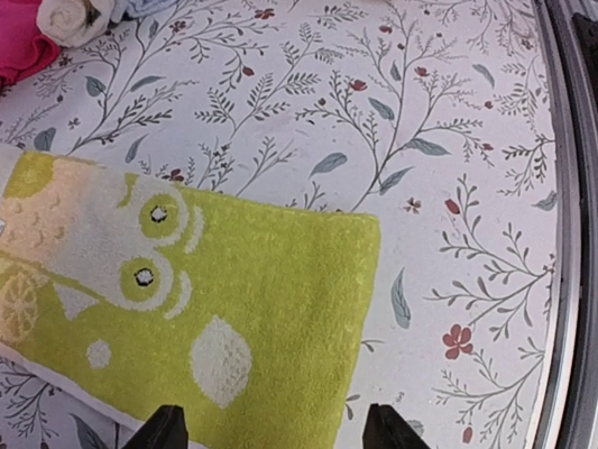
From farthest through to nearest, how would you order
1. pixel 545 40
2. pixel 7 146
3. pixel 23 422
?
1. pixel 545 40
2. pixel 7 146
3. pixel 23 422

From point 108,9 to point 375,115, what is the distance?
237mm

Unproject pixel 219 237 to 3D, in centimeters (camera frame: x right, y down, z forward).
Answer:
(-4.0, 0.6, 18.8)

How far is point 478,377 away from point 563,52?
0.361m

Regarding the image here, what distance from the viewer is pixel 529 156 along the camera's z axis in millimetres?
238

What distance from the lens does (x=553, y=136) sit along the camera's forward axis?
0.249 meters

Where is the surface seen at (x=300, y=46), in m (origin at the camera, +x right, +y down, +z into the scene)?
(0.002, -0.138, 0.276)

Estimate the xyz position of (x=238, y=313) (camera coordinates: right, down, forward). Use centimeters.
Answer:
(-2.8, 4.2, 17.3)

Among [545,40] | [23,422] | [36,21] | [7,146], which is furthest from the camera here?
[545,40]

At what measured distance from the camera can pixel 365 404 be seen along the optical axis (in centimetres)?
16.7

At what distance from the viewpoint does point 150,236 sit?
0.624ft

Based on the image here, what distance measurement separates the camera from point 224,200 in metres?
0.195

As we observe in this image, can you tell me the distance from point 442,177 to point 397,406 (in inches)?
5.37

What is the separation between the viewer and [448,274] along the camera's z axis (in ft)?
0.649

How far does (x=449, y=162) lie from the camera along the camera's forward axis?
23.1 cm

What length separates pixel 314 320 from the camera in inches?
6.36

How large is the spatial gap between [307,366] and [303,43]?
237mm

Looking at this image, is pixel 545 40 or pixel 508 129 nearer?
pixel 508 129

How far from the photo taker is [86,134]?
23.4 centimetres

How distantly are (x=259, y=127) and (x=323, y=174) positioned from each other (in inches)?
2.09

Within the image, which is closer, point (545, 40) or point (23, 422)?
point (23, 422)

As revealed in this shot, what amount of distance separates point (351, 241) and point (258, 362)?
69mm

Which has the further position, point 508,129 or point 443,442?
point 508,129
